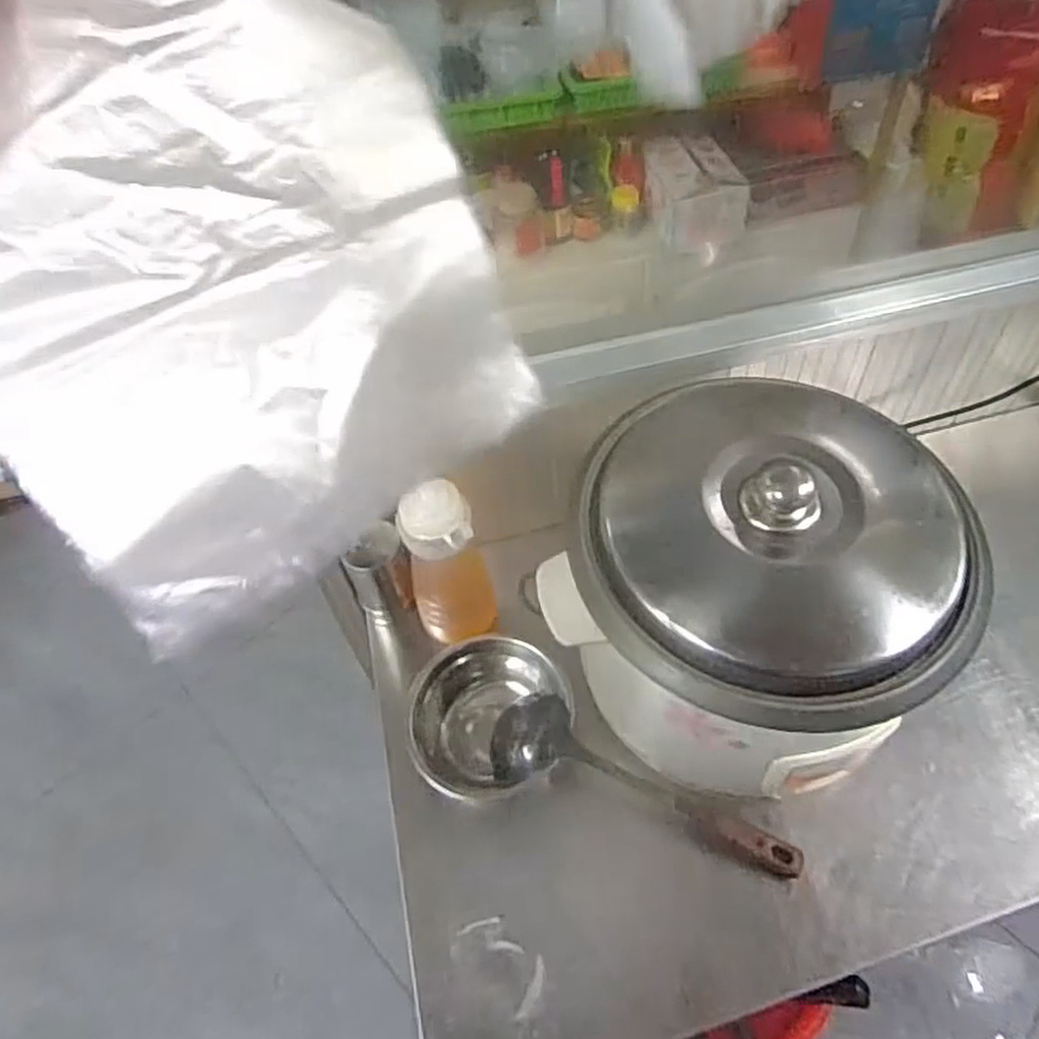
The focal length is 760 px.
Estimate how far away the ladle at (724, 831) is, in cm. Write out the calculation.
Endpoints: (488, 743), (802, 851)
Real span ≈ 30.7 cm
Apparent span = √((802 − 488)² + (851 − 743)²) = 332 px
Depth = focal length × real span ÷ apparent span = 760 × 30.7 ÷ 332 = 70.3 cm
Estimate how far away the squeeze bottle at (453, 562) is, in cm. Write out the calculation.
Endpoints: (420, 483), (467, 640)
Real span ≈ 16.2 cm
Apparent span = √((467 − 420)² + (640 − 483)²) = 164 px
Depth = focal length × real span ÷ apparent span = 760 × 16.2 ÷ 164 = 75.1 cm
